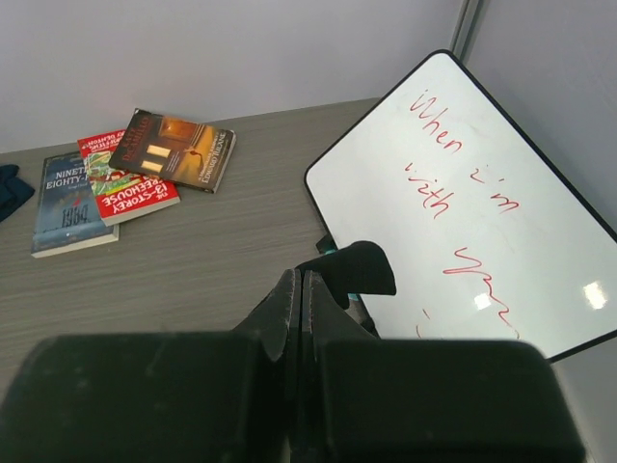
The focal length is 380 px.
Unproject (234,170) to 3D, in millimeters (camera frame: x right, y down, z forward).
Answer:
(-140, -113, 703)

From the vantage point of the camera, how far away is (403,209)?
0.526m

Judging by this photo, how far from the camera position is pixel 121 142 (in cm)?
68.7

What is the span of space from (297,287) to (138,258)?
0.585 m

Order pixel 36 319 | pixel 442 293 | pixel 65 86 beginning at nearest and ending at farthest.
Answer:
pixel 442 293 → pixel 36 319 → pixel 65 86

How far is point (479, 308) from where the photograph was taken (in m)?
0.444

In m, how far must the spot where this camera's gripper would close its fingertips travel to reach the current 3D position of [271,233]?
0.491

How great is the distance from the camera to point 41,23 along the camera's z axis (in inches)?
21.92

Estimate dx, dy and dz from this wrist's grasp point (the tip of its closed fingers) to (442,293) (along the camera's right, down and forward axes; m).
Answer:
(0.170, 0.061, 0.324)

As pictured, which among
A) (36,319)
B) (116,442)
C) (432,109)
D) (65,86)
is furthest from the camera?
(65,86)

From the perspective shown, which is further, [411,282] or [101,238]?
[101,238]

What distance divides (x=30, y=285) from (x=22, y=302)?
30 millimetres

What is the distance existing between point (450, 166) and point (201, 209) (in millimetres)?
416

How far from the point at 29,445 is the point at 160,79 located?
73.9 centimetres

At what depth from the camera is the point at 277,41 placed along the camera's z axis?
2.080 feet

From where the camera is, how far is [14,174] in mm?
724

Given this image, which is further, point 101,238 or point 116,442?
point 101,238

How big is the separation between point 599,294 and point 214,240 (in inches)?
20.64

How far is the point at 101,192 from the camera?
64.8cm

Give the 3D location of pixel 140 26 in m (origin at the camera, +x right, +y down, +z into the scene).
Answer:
(-0.264, -0.318, 0.580)

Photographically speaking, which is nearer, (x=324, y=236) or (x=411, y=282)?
(x=411, y=282)

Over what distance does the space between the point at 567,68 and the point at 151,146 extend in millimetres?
651

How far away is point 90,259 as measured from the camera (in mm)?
634

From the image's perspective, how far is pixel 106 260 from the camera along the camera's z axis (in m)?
0.631

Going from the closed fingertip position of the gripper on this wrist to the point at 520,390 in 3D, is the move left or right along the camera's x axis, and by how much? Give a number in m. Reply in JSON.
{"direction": "right", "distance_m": 0.021}

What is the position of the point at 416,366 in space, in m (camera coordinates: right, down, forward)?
(0.009, 0.012, 0.033)

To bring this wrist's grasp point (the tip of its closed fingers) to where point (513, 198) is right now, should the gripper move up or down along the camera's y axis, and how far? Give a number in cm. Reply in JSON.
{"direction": "up", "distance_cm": 5.7}
